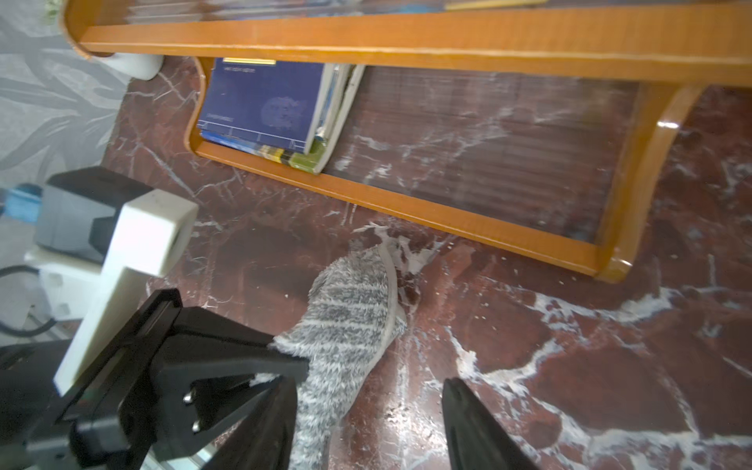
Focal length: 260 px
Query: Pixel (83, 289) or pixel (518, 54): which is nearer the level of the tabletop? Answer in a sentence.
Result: Pixel (518, 54) is lower.
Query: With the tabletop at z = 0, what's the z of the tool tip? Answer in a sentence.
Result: The tips are 6.3 inches up.
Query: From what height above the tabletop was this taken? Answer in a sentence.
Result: The camera is at 10.1 inches.
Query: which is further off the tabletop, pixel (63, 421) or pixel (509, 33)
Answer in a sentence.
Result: Pixel (63, 421) is higher.
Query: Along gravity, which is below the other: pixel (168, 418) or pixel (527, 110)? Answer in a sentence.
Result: It's pixel (527, 110).
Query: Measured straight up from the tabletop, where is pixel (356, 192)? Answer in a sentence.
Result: Its height is 0.9 inches.
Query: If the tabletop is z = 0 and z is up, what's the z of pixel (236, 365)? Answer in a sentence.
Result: It's 5.5 inches up.
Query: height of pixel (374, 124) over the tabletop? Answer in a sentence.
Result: It's 0.0 inches up.
